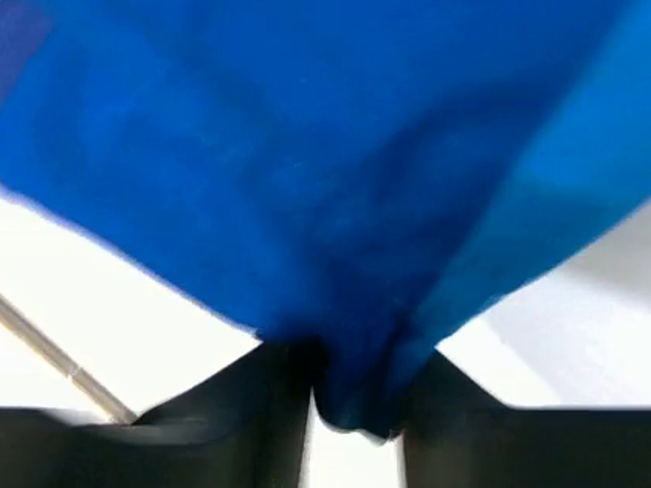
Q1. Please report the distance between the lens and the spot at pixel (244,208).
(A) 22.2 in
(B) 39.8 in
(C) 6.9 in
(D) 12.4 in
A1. (C) 6.9 in

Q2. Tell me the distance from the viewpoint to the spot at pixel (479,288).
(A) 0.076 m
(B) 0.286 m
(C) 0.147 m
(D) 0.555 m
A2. (C) 0.147 m

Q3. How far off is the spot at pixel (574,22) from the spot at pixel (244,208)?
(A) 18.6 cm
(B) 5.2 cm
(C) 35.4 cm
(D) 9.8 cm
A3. (D) 9.8 cm

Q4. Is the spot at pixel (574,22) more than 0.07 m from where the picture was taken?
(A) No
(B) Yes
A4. (B) Yes

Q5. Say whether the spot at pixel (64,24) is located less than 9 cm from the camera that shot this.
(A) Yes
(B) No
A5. (B) No

